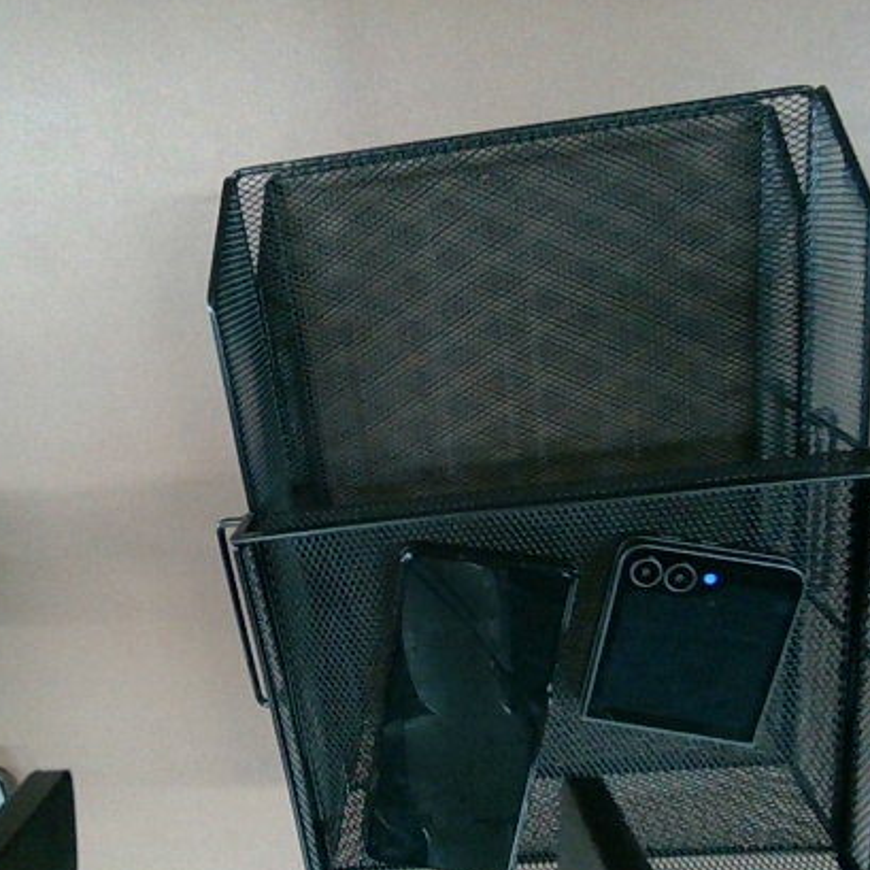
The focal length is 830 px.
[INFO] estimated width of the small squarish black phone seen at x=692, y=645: 69 mm.
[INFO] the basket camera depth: 423 mm.
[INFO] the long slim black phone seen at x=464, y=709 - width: 67 mm.
